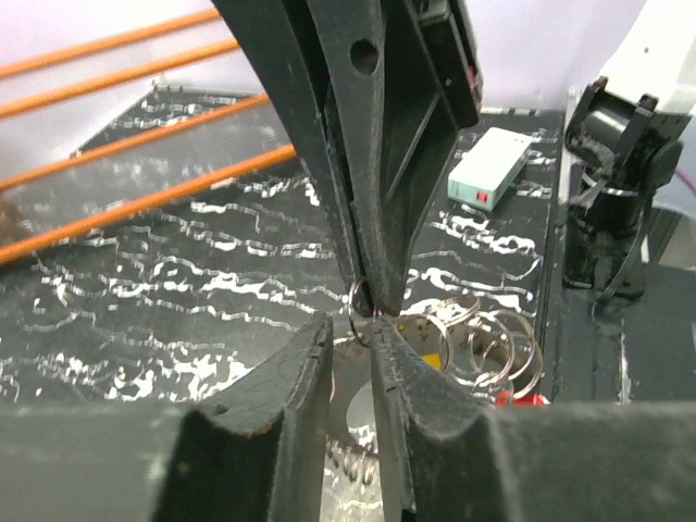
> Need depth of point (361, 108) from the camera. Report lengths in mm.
136 mm.
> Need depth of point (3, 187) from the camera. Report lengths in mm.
646 mm.
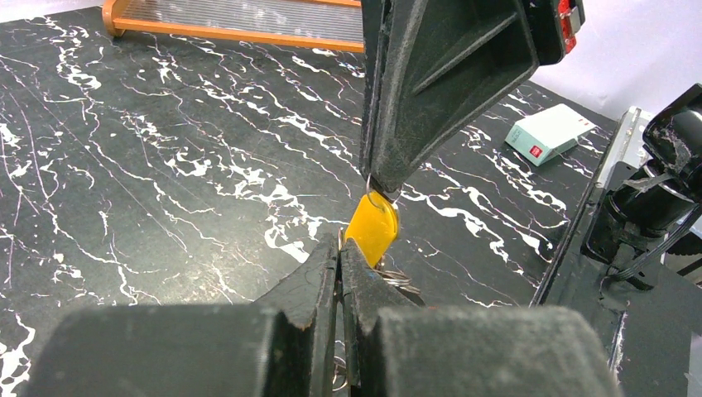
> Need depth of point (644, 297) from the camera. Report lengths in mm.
339 mm.
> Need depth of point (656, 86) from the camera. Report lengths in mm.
562 mm.
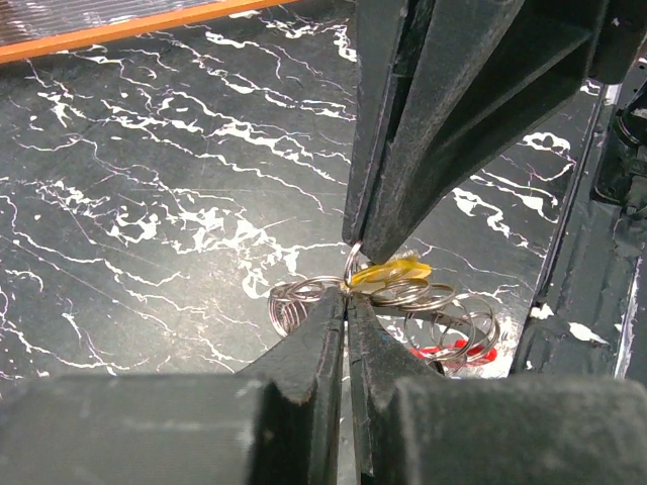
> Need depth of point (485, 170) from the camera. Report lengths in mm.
401 mm.
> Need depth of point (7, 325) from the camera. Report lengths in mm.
351 mm.
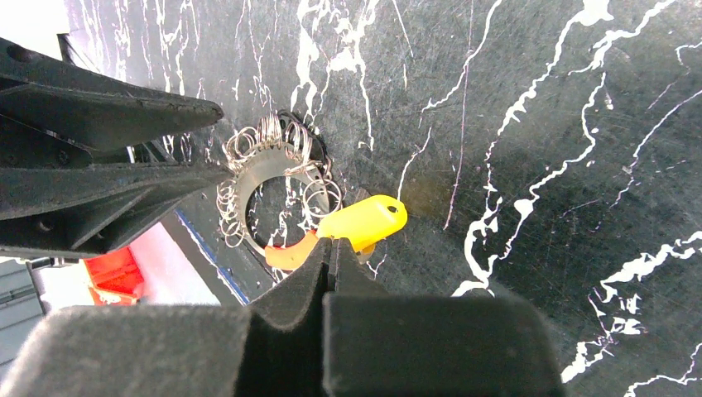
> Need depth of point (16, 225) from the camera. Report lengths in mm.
141 mm.
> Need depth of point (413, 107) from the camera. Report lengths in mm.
163 mm.
